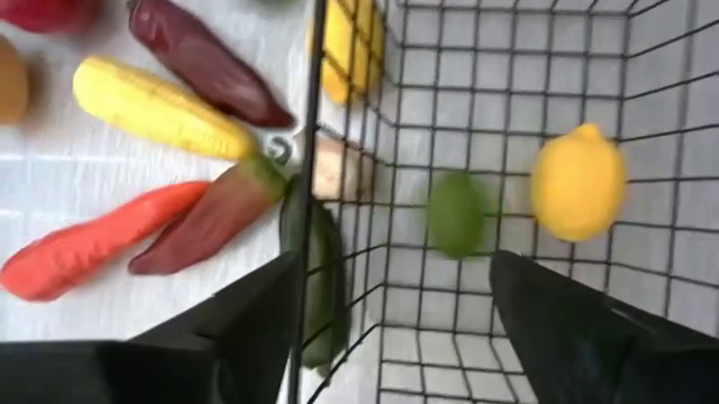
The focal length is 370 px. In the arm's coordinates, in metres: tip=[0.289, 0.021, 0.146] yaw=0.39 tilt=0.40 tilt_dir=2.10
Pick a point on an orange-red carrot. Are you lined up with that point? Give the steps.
Orange-red carrot: pixel (97, 242)
Going straight down, the gripper lands at: (390, 242)
Offset right in the image ~ -0.197 m
Offset up in the image ~ 0.000 m
Image right, in the arm's axes = (cos(yaw), sin(yaw)) = (cos(0.39), sin(0.39)) = (0.925, 0.380)
Image up, in the arm's axes = (-sin(yaw), cos(yaw)) = (-0.380, 0.925)
Move = offset right * image right + offset up * image up = -0.197 * (0.925, 0.380) + 0.000 * (-0.380, 0.925) = (-0.182, -0.075) m
Target = tip + move = (0.289, 0.021) + (-0.182, -0.075) = (0.107, -0.054) m
Length of the move = sqrt((-0.182)**2 + (-0.075)**2) = 0.197 m
Lined up (within 0.02 m)? 0.197 >= 0.02, so no
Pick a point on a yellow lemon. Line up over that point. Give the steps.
Yellow lemon: pixel (576, 183)
Going straight down, the gripper lands at: (390, 242)
Offset right in the image ~ 0.101 m
Offset up in the image ~ 0.035 m
Image right, in the arm's axes = (cos(yaw), sin(yaw)) = (cos(0.39), sin(0.39)) = (0.925, 0.380)
Image up, in the arm's axes = (-sin(yaw), cos(yaw)) = (-0.380, 0.925)
Move = offset right * image right + offset up * image up = 0.101 * (0.925, 0.380) + 0.035 * (-0.380, 0.925) = (0.080, 0.071) m
Target = tip + move = (0.289, 0.021) + (0.080, 0.071) = (0.369, 0.092) m
Length of the move = sqrt(0.080**2 + 0.071**2) = 0.107 m
Already lined up (within 0.02 m)? 0.107 >= 0.02, so no
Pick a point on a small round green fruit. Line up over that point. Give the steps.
Small round green fruit: pixel (456, 213)
Going straight down, the gripper lands at: (390, 242)
Offset right in the image ~ 0.043 m
Offset up in the image ~ 0.019 m
Image right, in the arm's axes = (cos(yaw), sin(yaw)) = (cos(0.39), sin(0.39)) = (0.925, 0.380)
Image up, in the arm's axes = (-sin(yaw), cos(yaw)) = (-0.380, 0.925)
Move = offset right * image right + offset up * image up = 0.043 * (0.925, 0.380) + 0.019 * (-0.380, 0.925) = (0.033, 0.034) m
Target = tip + move = (0.289, 0.021) + (0.033, 0.034) = (0.322, 0.055) m
Length of the move = sqrt(0.033**2 + 0.034**2) = 0.047 m
Already lined up (within 0.02 m)? 0.047 >= 0.02, so no
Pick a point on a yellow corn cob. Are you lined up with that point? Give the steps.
Yellow corn cob: pixel (157, 109)
Going straight down, the gripper lands at: (390, 242)
Offset right in the image ~ -0.151 m
Offset up in the image ~ 0.088 m
Image right, in the arm's axes = (cos(yaw), sin(yaw)) = (cos(0.39), sin(0.39)) = (0.925, 0.380)
Image up, in the arm's axes = (-sin(yaw), cos(yaw)) = (-0.380, 0.925)
Move = offset right * image right + offset up * image up = -0.151 * (0.925, 0.380) + 0.088 * (-0.380, 0.925) = (-0.173, 0.024) m
Target = tip + move = (0.289, 0.021) + (-0.173, 0.024) = (0.116, 0.045) m
Length of the move = sqrt((-0.173)**2 + 0.024**2) = 0.175 m
Lined up (within 0.02 m)? 0.175 >= 0.02, so no
